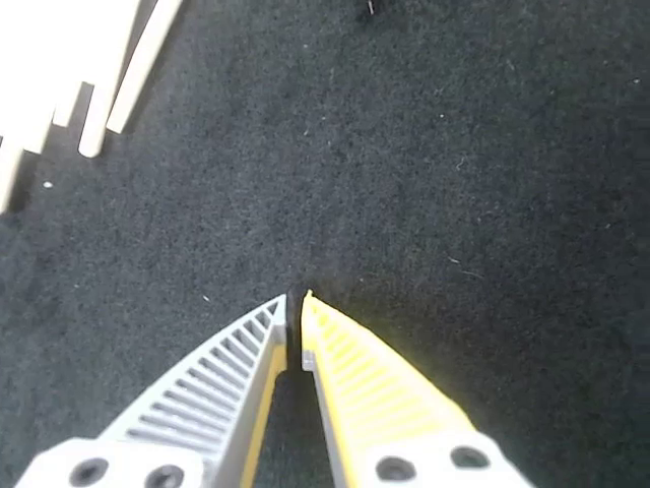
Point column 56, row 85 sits 143 mm from the camera.
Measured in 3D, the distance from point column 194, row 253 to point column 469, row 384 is 87 mm.
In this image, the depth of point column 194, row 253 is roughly 137 mm.
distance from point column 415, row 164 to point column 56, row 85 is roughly 113 mm
